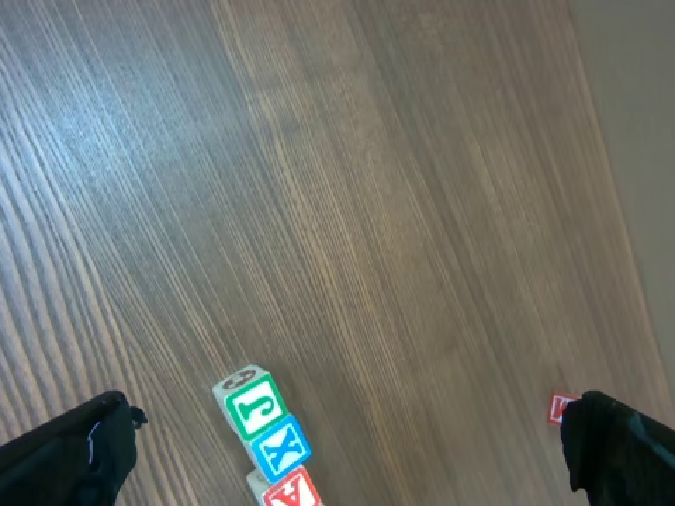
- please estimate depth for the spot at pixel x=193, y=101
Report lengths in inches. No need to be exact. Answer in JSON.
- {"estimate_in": 11}
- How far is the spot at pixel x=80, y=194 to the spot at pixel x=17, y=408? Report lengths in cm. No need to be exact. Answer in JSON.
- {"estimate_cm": 11}
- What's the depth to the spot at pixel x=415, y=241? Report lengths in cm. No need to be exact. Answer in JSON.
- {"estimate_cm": 36}
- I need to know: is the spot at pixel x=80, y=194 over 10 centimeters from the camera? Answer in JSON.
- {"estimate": true}
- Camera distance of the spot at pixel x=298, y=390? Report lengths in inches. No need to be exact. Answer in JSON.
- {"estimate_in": 12}
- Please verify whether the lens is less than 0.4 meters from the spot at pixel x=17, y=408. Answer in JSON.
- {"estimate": true}
